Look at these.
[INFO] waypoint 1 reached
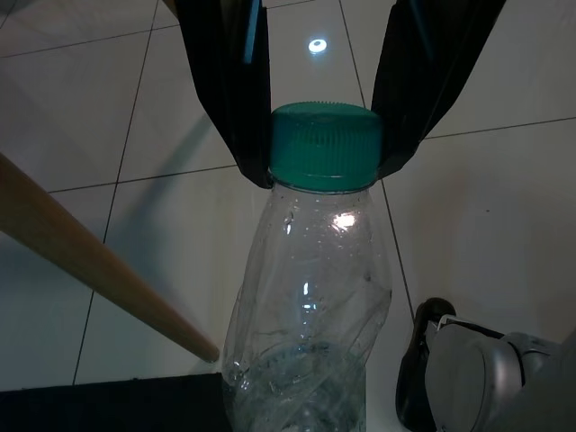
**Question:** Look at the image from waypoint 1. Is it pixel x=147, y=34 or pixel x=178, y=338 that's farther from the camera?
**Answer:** Pixel x=147, y=34

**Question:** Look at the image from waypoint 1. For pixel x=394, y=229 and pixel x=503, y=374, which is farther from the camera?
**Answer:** Pixel x=394, y=229

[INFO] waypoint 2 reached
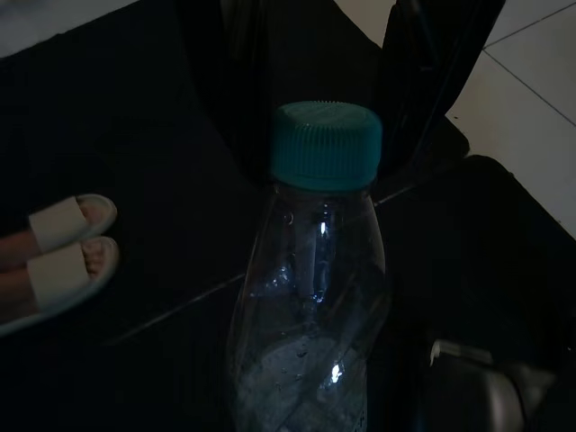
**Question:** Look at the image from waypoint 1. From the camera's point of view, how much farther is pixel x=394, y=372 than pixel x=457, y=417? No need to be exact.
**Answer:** 252 millimeters

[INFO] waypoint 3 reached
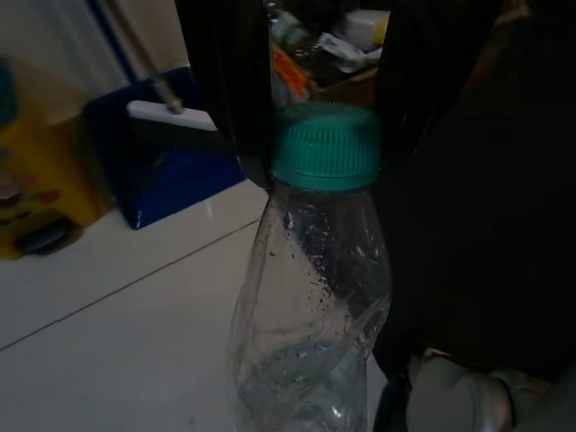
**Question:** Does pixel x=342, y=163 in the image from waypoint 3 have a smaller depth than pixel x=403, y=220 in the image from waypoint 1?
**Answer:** Yes

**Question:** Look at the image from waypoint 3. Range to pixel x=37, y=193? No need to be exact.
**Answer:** 564 millimeters

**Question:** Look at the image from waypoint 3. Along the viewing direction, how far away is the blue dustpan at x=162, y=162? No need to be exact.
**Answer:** 776 millimeters

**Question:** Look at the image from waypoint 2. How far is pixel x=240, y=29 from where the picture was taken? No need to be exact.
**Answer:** 65 millimeters

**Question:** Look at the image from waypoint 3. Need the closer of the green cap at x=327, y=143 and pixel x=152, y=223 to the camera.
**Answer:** The green cap at x=327, y=143

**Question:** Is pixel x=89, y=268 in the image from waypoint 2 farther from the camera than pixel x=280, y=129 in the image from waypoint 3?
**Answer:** Yes

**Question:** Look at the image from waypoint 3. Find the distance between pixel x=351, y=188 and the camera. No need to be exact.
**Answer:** 87 millimeters

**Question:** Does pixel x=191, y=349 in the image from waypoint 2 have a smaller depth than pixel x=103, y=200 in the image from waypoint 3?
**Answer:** Yes

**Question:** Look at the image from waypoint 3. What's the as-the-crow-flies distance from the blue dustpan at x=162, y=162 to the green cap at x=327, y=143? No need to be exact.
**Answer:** 760 millimeters

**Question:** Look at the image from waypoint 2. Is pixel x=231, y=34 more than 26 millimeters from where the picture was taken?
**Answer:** Yes

